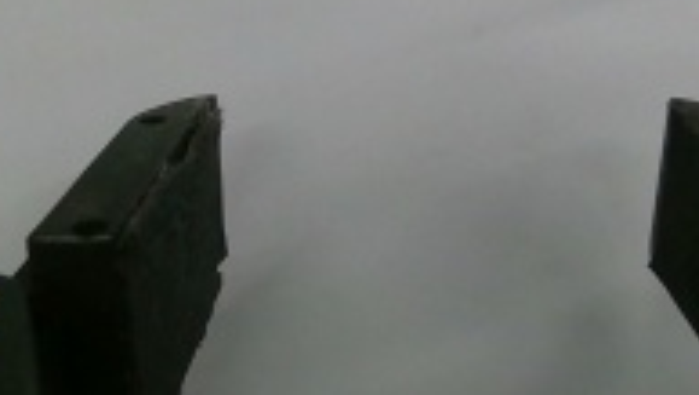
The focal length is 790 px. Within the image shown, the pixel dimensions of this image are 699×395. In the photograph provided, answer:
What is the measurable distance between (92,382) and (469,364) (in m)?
0.059

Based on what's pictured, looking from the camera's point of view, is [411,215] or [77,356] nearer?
[77,356]

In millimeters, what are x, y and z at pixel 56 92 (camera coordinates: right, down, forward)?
(-50, -18, 135)

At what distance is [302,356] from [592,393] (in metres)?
0.041

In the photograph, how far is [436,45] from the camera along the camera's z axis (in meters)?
0.138

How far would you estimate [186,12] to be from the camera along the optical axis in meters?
0.141

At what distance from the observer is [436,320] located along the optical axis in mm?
118

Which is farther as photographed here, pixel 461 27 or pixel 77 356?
pixel 461 27

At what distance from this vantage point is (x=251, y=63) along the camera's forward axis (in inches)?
5.38

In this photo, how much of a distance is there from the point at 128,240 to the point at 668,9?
112 millimetres

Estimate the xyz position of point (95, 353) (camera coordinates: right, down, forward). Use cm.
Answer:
(-2.2, 1.3, 7.1)

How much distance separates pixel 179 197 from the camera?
3.27 inches

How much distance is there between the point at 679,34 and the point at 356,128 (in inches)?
2.42

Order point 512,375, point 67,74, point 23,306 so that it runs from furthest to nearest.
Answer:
1. point 67,74
2. point 512,375
3. point 23,306

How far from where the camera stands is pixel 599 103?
0.133m

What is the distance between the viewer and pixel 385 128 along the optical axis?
13.1cm

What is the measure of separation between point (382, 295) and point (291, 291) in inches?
0.53

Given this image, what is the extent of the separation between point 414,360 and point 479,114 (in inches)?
1.68

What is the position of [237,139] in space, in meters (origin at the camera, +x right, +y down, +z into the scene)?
(-0.019, -0.010, 0.131)

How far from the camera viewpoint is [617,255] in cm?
12.2

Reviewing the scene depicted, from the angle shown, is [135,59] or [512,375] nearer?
[512,375]

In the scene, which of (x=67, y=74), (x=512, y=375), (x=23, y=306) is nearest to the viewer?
(x=23, y=306)

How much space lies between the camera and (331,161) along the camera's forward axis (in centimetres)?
12.9
